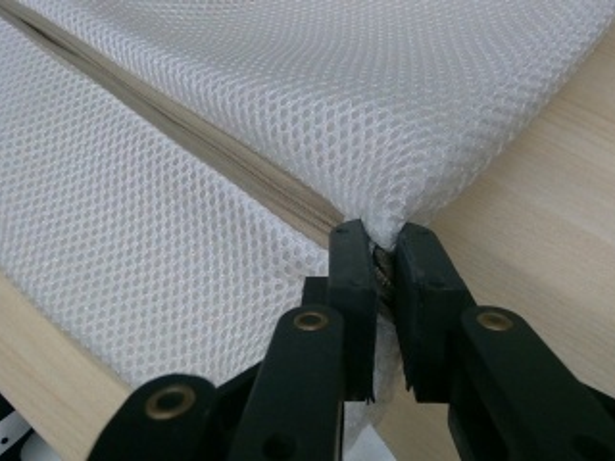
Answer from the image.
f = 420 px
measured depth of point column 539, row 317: 5.9 inches
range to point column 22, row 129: 8.2 inches
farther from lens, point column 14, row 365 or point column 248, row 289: point column 14, row 365
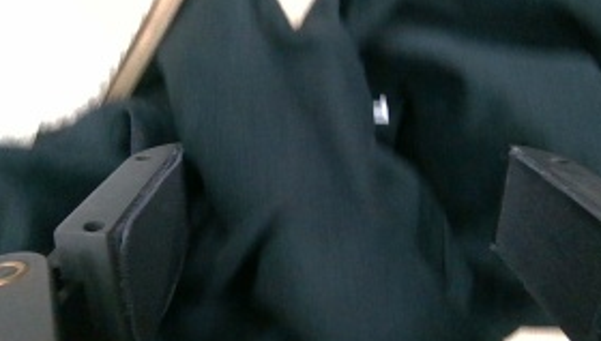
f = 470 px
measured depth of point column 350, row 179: 5.1 inches
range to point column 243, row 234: 4.7 inches
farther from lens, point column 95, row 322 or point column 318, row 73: point column 318, row 73
